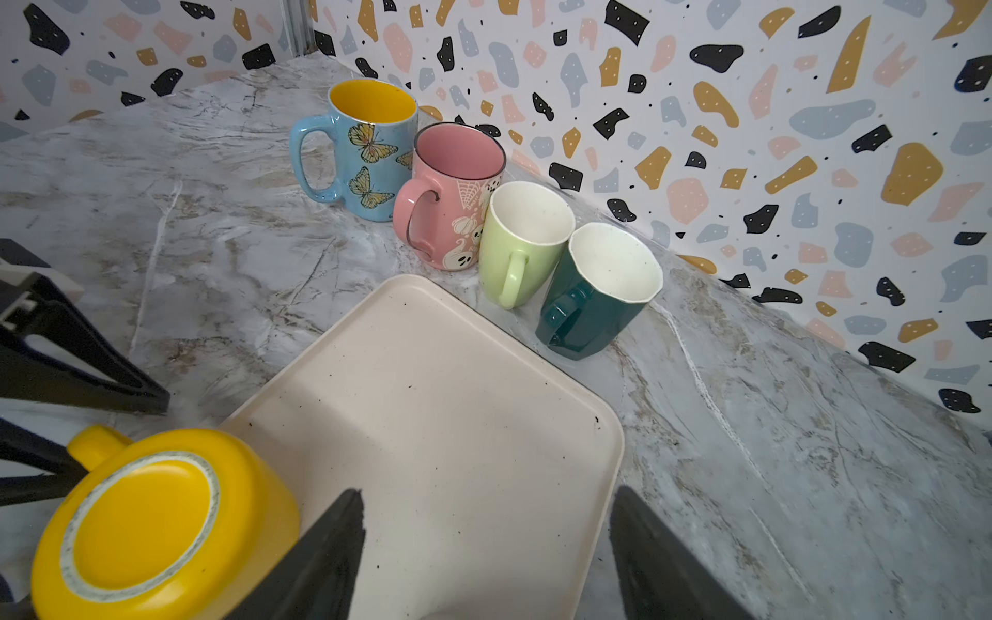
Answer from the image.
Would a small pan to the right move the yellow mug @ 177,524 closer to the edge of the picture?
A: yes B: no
A
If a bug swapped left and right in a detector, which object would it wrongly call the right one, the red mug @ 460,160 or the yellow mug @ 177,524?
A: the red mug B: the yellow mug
B
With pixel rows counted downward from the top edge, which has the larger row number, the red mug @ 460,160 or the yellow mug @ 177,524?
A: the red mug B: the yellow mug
B
